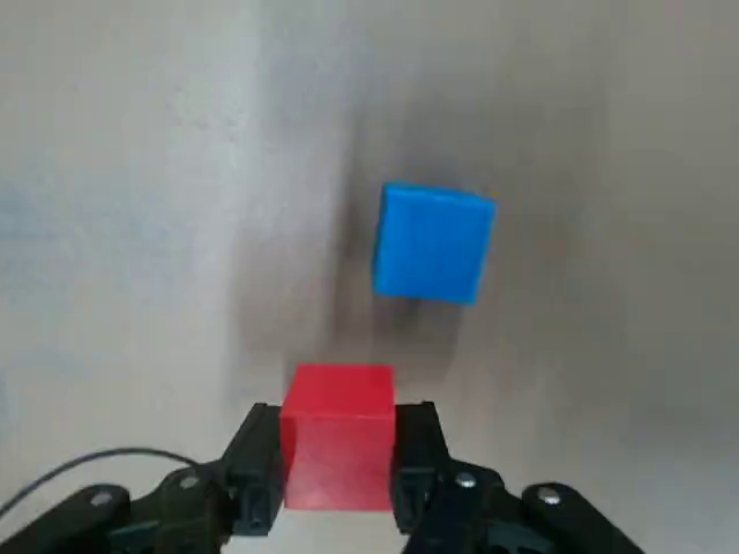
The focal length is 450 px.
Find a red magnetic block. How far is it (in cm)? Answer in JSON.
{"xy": [337, 434], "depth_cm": 12.3}
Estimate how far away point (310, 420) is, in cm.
12.3
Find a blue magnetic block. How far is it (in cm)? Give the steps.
Location: (433, 242)
Edges: (377, 237), (488, 251)
Size in the image = sqrt((488 - 377)**2 + (251 - 237)**2) = 112 px
Real size ~ 3.7 cm
Depth = focal length * real size / size in the image = 450 * 3.7 / 112 = 14.9 cm
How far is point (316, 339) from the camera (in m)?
0.193
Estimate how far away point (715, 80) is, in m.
0.167
